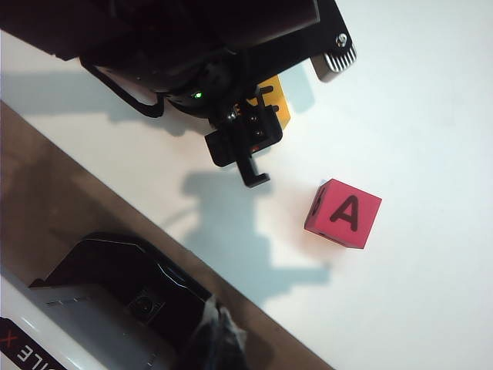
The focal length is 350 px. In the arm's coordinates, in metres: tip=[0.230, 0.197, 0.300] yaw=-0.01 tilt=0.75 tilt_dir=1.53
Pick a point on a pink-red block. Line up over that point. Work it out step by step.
Pink-red block: at (343, 213)
Going straight down, the gripper lands at: (236, 271)
Offset right in the image ~ 0.098 m
Offset up in the image ~ 0.057 m
Image right, in the arm's axes = (cos(yaw), sin(yaw)) = (cos(-0.01), sin(-0.01)) = (1.000, -0.010)
Image up, in the arm's axes = (-sin(yaw), cos(yaw)) = (0.010, 1.000)
Move = offset right * image right + offset up * image up = 0.098 * (1.000, -0.010) + 0.057 * (0.010, 1.000) = (0.099, 0.056) m
Goal = tip + move = (0.230, 0.197) + (0.099, 0.056) = (0.329, 0.253) m
Length of the move = sqrt(0.099**2 + 0.056**2) = 0.114 m
Lined up before moving (within 0.02 m)? 0.114 >= 0.02, so no
